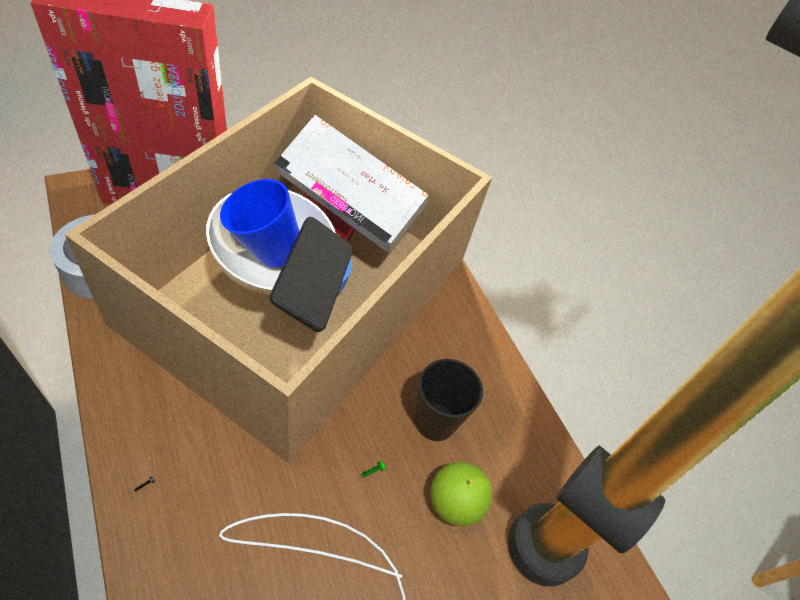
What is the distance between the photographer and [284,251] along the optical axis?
2.335ft

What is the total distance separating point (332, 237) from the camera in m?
0.726

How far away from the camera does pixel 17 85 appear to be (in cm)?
201.4

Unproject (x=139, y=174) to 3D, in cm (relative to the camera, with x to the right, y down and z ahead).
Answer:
(-35.9, -17.3, 81.4)

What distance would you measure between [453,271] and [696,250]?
1.478 meters

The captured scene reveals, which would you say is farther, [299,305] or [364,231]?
[364,231]

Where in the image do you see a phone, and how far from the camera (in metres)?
(312,275), 0.674 metres

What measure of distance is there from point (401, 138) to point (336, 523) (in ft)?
1.615

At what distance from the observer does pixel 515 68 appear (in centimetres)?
253.3

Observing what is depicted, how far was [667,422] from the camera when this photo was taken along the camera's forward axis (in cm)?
43.7

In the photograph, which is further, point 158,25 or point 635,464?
point 158,25

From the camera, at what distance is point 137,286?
588 mm

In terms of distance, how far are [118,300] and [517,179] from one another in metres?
1.682

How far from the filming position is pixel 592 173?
2.186 meters

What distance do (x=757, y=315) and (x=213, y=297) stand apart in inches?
24.92

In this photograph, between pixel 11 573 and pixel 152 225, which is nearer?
pixel 152 225

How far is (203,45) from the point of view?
0.657 m

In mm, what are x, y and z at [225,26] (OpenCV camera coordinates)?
(-711, -1114, 2402)
